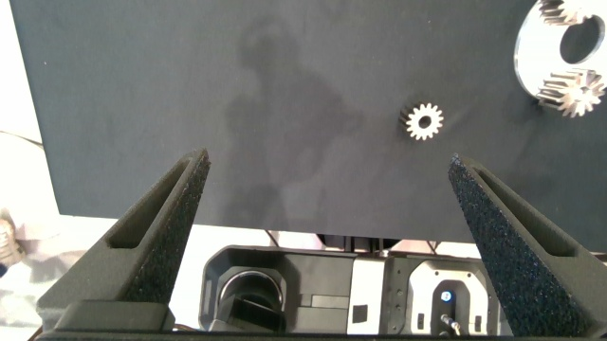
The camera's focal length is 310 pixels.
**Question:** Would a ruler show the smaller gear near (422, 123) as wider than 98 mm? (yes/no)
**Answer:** No.

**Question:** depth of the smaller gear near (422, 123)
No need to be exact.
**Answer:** It's roughly 35 cm from the lens.

